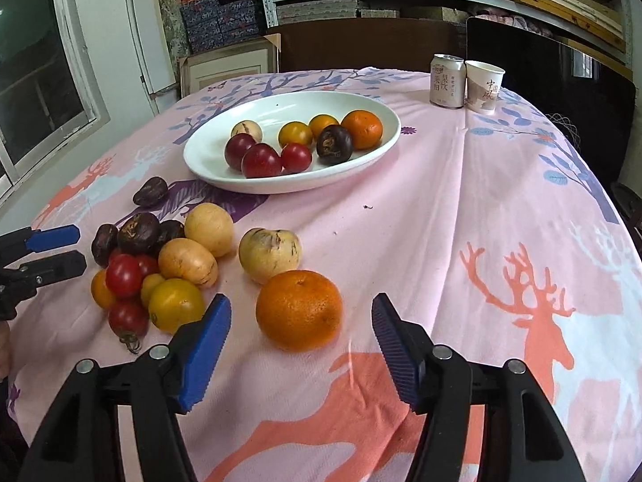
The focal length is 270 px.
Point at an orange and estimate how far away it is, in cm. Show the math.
Location: (299, 306)
Edges: (256, 310), (341, 310)
Size in the image = 341 − 256 = 85 px
Actual size ≈ 4.5 cm
Depth = focal length × actual size ÷ size in the image = 270 × 4.5 ÷ 85 = 14.3 cm
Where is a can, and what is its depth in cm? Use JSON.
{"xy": [447, 69], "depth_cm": 34.6}
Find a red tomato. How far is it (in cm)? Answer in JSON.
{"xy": [124, 278], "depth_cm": 15.2}
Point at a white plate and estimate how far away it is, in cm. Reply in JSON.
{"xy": [203, 155], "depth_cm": 31.2}
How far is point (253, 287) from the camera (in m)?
0.19
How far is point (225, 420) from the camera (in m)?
0.12
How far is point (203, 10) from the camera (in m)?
1.15
